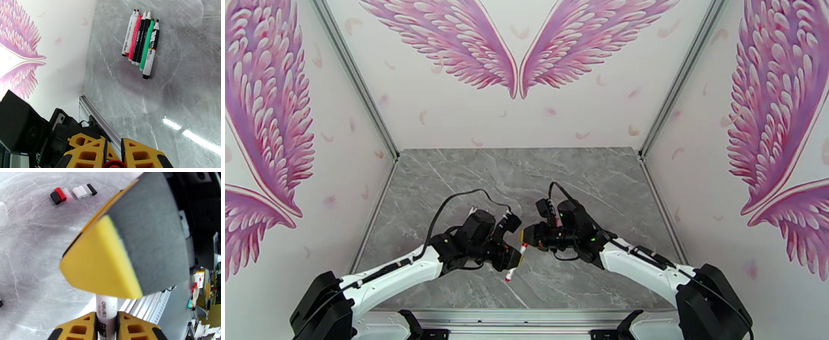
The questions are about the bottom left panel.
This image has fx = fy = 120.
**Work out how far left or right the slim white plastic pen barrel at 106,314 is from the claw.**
0.004 meters left.

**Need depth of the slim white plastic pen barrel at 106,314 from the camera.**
Around 0.074 meters.

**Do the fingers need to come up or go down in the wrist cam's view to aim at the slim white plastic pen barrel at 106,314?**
Up.

